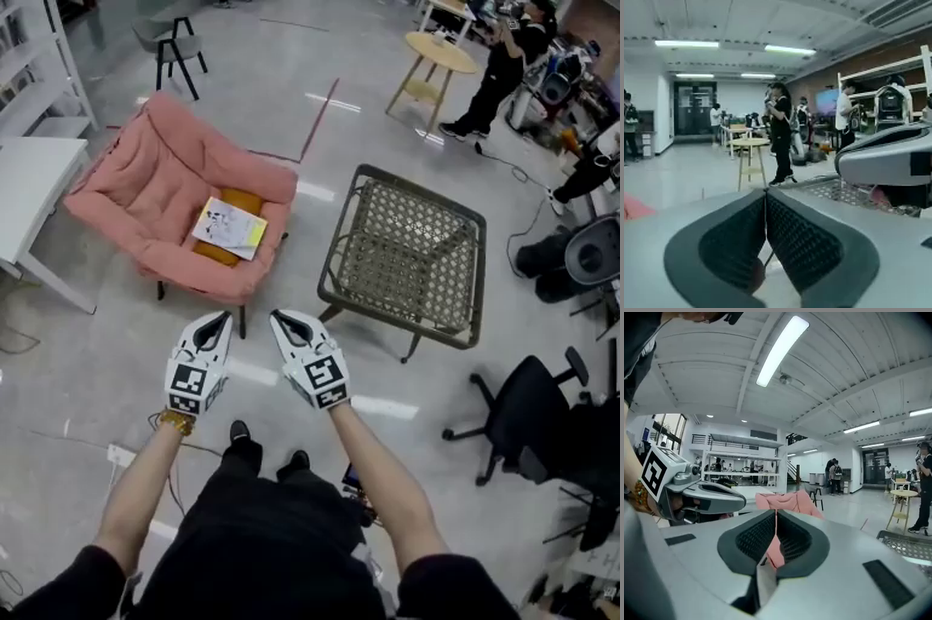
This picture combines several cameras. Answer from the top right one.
what's the real distance the surface at (872, 45) to the surface at (814, 1)

2.08 m

What's the depth of the surface at (661, 3) in this frame?

1.70 m

In this picture, how far from the camera is the surface at (833, 159)?

4.08 m

What depth would a depth sensor at the camera report for the surface at (814, 1)?

2.00 m

What's the camera depth reading for the surface at (642, 190)?

2.37 m

Please report the distance between the lens and the surface at (872, 45).

3.28 m

So how far away from us is the surface at (640, 14) in this picture?

1.89 m

